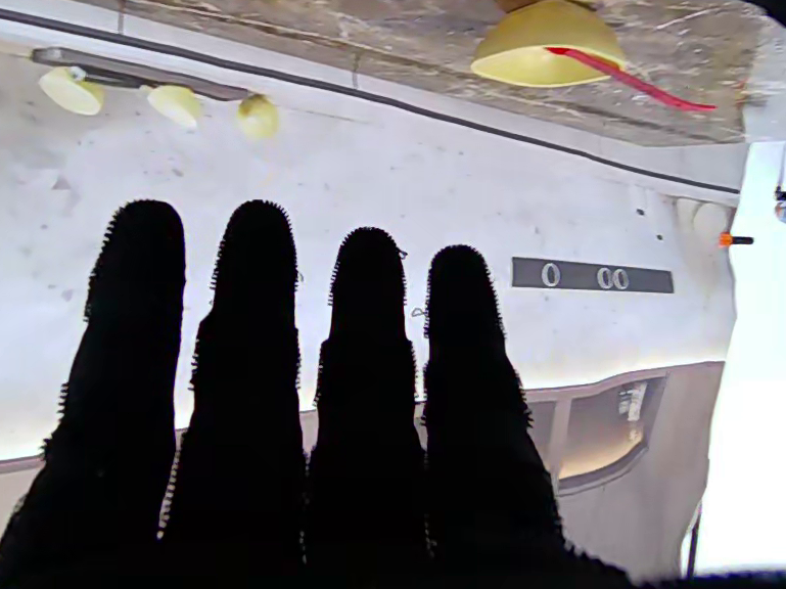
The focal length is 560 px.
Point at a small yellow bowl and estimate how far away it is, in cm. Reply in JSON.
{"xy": [554, 23], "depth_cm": 35.7}
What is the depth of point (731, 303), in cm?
93.1
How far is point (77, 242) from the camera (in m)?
0.428
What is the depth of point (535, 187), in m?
0.712
